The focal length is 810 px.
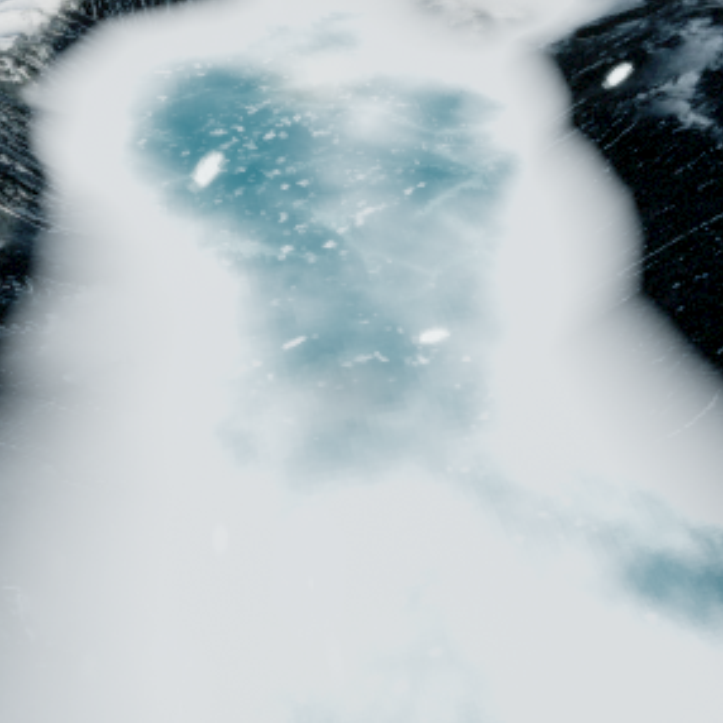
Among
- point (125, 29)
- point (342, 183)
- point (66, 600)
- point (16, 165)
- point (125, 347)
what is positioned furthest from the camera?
point (125, 29)

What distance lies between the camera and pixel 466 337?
236cm

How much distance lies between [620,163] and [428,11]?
4.46 feet

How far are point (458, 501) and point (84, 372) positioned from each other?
95 centimetres

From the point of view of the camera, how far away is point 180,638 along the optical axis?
5.69 ft

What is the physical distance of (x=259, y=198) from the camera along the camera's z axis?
2.79m

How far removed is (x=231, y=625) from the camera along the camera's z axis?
178cm

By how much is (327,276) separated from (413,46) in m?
1.31

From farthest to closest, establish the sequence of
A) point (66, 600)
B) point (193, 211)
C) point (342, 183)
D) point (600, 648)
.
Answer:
point (342, 183) > point (193, 211) > point (600, 648) > point (66, 600)

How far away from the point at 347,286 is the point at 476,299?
39 cm

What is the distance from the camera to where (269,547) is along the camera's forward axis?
6.26ft

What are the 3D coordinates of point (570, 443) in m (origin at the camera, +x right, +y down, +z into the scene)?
(0.50, 0.18, 2.05)

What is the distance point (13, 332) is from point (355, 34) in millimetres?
2105

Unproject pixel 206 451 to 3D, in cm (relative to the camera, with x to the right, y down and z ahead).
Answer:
(-38, 20, 200)

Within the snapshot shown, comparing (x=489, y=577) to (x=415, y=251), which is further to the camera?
(x=415, y=251)

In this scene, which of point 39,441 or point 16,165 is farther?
point 16,165

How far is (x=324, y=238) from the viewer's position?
2.62m

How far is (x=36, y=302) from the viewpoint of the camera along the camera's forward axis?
203 cm

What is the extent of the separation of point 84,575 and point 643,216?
1691 millimetres

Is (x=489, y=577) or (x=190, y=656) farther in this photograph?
(x=489, y=577)

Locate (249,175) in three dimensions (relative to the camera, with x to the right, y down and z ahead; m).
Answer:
(-0.42, -0.70, 2.91)

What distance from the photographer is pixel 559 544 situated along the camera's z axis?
1941mm

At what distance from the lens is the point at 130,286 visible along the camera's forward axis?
223 centimetres
